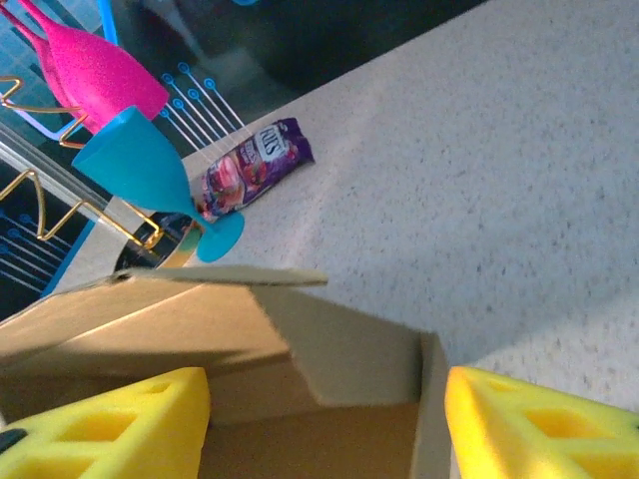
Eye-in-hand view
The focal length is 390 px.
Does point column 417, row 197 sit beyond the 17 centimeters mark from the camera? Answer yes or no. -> Yes.
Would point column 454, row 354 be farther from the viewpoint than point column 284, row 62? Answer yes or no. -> No.
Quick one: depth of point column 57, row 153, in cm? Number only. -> 76.1
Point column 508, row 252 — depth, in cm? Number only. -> 25.8
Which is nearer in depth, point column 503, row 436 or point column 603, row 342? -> point column 503, row 436
